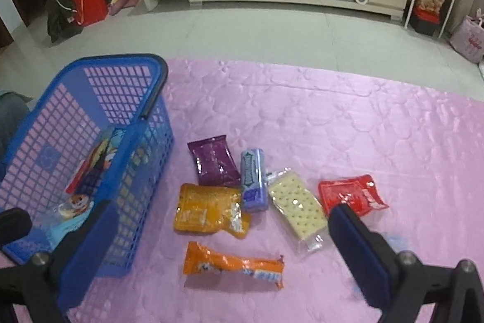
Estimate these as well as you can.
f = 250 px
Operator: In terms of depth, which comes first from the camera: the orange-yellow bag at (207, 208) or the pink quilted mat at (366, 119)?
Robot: orange-yellow bag
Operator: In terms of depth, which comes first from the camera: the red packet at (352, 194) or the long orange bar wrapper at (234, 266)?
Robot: long orange bar wrapper
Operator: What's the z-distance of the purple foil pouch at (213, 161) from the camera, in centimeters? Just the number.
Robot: 32.2
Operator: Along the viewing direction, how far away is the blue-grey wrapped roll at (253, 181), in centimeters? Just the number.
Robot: 28.2
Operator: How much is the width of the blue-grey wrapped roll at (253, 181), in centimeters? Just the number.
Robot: 2.9
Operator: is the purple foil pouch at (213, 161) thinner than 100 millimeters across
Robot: Yes
